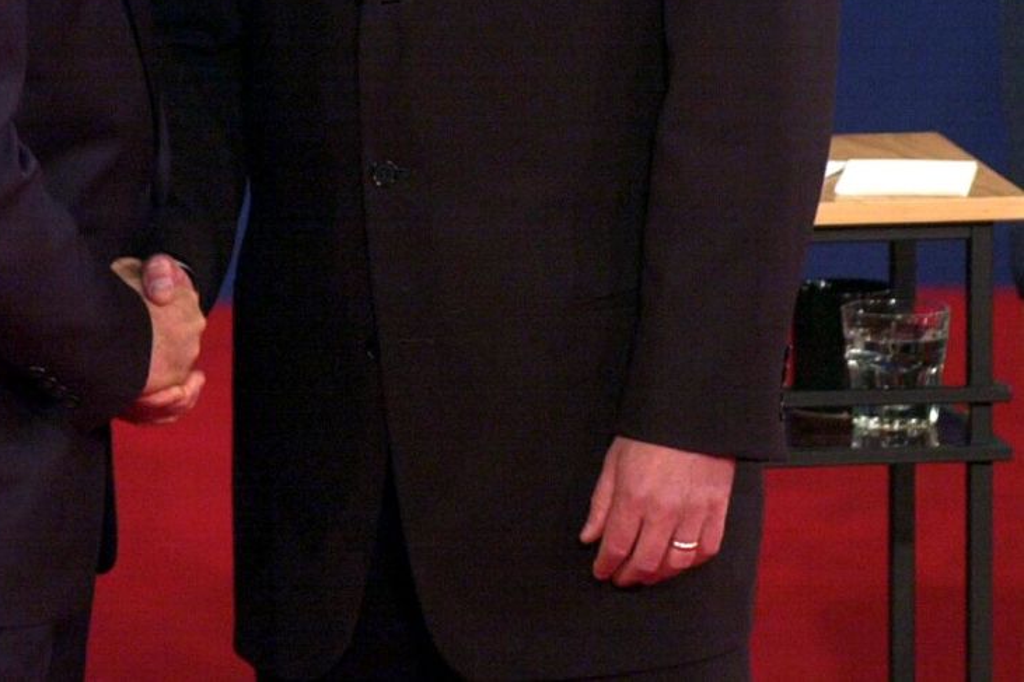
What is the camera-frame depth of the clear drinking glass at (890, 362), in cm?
1500.8
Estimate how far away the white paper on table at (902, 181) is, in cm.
1507.4
